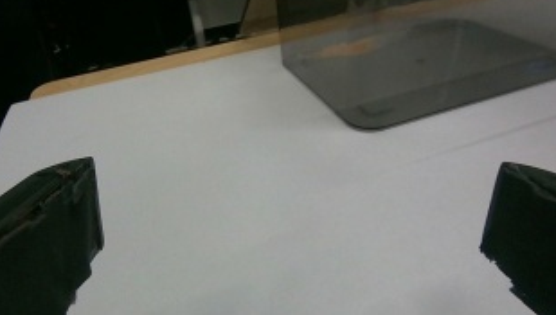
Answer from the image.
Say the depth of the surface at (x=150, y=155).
28.4 centimetres
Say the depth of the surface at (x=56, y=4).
165.5 centimetres
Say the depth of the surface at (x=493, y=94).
31.0 centimetres
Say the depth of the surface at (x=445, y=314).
17.1 centimetres
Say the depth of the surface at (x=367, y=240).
20.7 centimetres
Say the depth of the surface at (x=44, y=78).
130.6 centimetres
